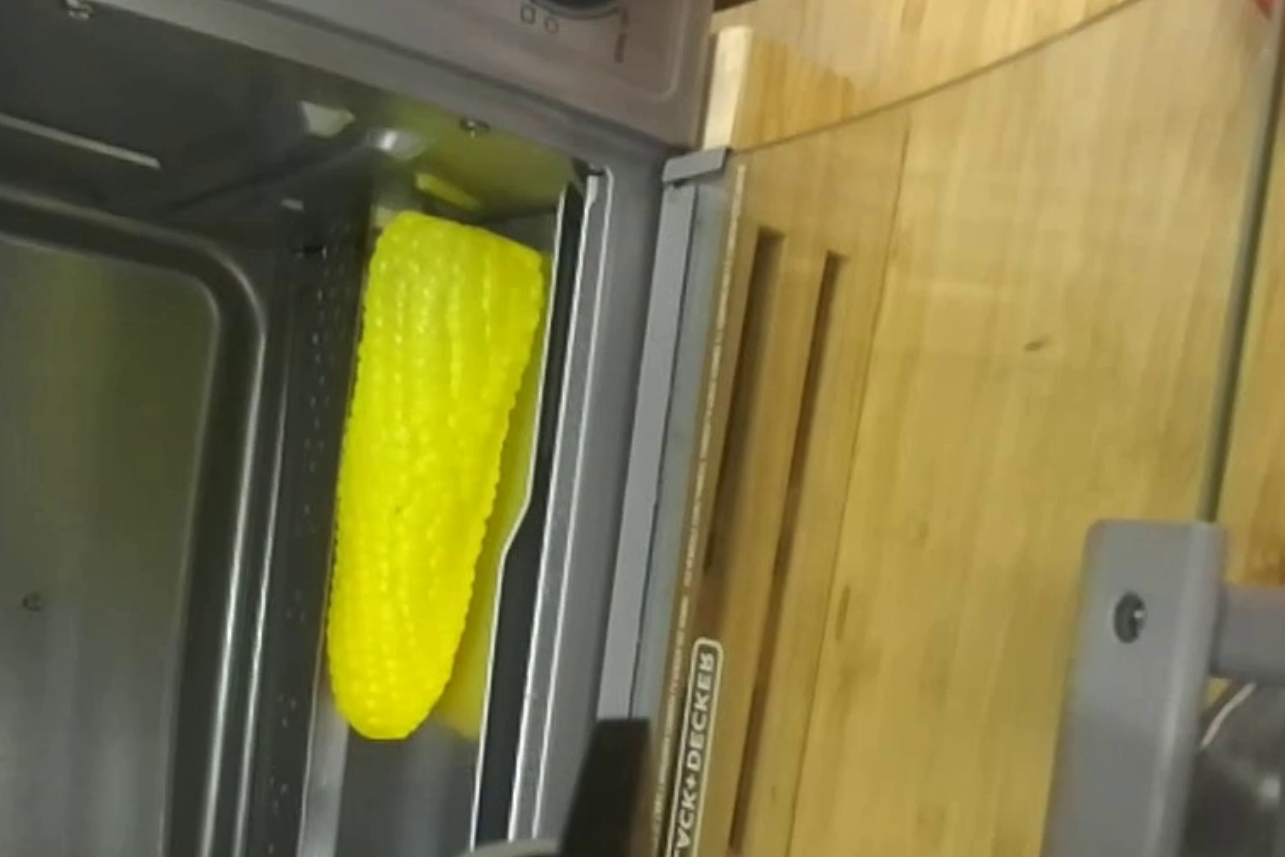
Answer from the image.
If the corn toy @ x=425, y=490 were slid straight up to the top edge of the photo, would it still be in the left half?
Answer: yes
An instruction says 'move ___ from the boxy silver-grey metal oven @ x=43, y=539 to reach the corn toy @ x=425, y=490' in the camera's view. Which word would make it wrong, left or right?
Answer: left
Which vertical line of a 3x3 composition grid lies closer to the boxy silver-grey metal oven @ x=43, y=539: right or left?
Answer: left
